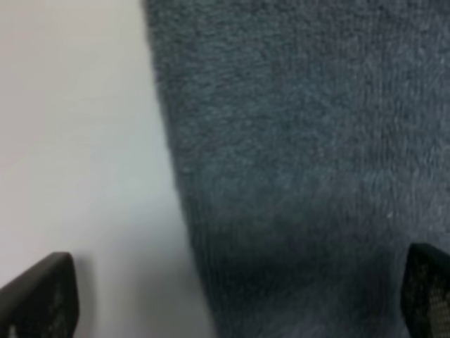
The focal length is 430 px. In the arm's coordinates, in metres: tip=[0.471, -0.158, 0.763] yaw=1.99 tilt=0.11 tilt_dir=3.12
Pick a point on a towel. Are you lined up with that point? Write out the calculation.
Towel: pixel (302, 162)
Going straight down, the gripper lands at: (231, 254)
Offset right in the picture ≈ 0.021 m
Offset up in the picture ≈ 0.029 m
Picture right, in the arm's axes = (cos(yaw), sin(yaw)) = (cos(1.99), sin(1.99)) = (-0.407, 0.913)
Picture up, in the arm's axes = (-sin(yaw), cos(yaw)) = (-0.913, -0.407)
Move = offset right · picture right + offset up · picture up = 0.021 · (-0.407, 0.913) + 0.029 · (-0.913, -0.407) = (-0.035, 0.007) m
New position = tip + move = (0.471, -0.158) + (-0.035, 0.007) = (0.436, -0.151) m
Length of the move = √((-0.035)² + 0.007²) = 0.036 m
Lined up (within 0.02 m)? 0.036 ≥ 0.02, so no
